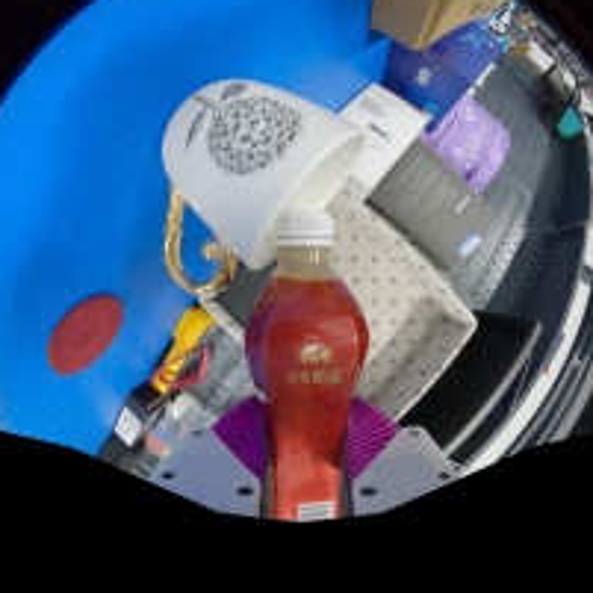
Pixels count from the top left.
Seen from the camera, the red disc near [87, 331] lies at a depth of 0.146 metres.
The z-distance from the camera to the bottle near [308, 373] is 0.088 metres.
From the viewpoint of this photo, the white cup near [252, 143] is 0.083 metres away.
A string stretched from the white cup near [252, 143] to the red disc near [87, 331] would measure 0.179 metres.
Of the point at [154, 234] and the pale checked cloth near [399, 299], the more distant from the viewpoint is the pale checked cloth near [399, 299].
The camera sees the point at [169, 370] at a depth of 0.353 metres.
